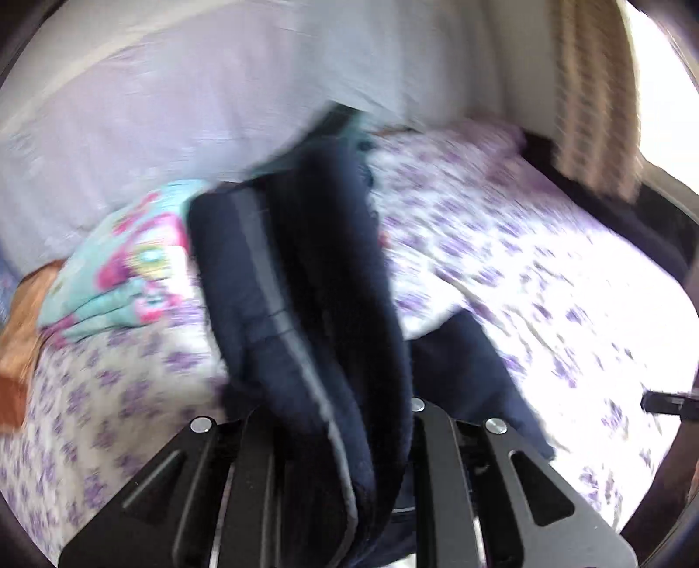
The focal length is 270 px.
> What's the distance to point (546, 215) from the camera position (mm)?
Maybe 515 mm.
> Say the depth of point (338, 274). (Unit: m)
It's roughly 0.063 m from the lens.
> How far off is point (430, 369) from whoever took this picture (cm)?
Depth: 21.7 cm.
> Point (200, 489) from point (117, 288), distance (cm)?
My estimate is 44.1 cm.
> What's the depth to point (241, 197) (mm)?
Estimated at 66 mm.
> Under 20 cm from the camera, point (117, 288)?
no
